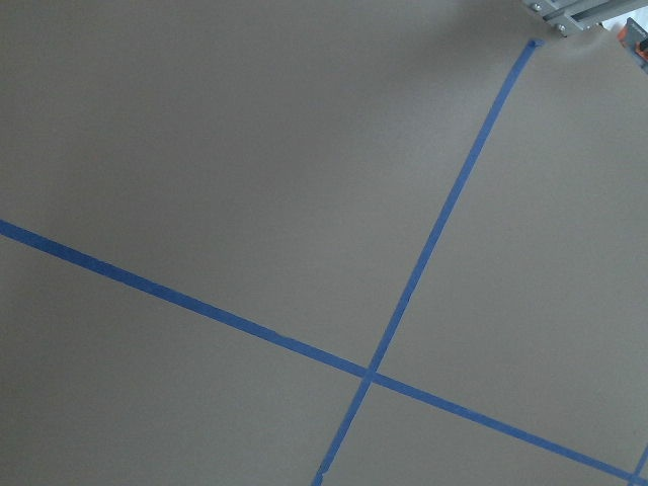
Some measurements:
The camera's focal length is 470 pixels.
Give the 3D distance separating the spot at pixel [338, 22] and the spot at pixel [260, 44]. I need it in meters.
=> 0.068 meters
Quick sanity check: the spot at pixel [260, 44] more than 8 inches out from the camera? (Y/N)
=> Y
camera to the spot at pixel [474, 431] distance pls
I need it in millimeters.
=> 486 millimeters
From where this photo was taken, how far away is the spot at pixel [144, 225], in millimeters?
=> 365 millimeters
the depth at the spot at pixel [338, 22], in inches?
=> 15.3 inches
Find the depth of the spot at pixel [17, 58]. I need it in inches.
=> 12.8 inches
